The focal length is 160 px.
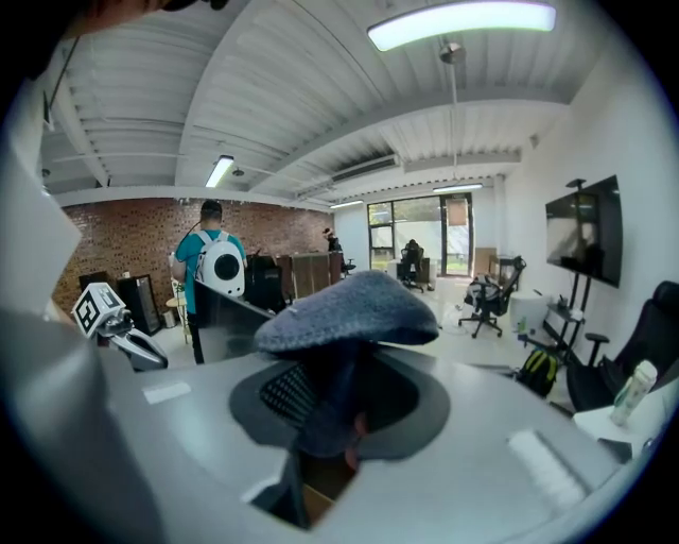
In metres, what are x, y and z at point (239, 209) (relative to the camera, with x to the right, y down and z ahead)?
(-2.486, -1.332, 3.338)

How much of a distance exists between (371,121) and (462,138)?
1.647 m

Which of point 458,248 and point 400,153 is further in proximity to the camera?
point 458,248

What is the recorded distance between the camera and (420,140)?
2086 millimetres

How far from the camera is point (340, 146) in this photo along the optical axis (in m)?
2.322

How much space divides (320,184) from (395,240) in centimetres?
301.3

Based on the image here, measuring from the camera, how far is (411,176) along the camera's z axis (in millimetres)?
3704

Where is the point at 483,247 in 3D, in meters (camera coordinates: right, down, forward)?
(3.806, -0.493, 3.489)

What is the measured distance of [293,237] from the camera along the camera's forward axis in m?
4.662

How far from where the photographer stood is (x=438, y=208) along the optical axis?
4278 millimetres

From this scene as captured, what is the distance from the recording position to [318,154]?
100.11 inches

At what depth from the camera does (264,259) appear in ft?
6.290

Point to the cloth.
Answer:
(349, 313)

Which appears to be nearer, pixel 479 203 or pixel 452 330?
pixel 452 330

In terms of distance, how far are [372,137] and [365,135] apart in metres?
0.137

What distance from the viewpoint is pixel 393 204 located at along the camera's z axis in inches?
200.63

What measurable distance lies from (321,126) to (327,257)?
7.380 feet
